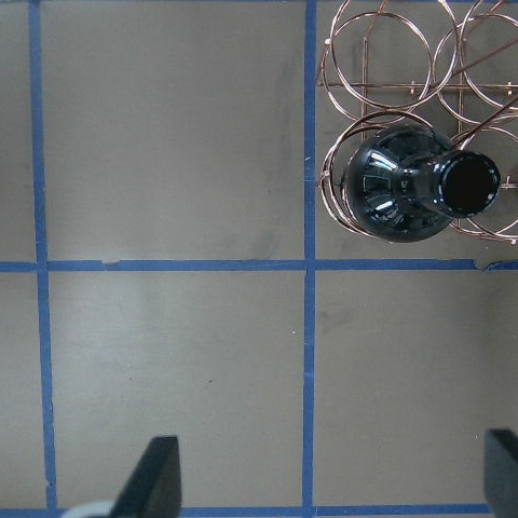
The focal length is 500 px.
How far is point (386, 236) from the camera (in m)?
0.302
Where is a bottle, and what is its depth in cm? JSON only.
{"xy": [408, 182], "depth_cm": 25.9}
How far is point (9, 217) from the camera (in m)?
0.451
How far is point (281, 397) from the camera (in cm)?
47.2
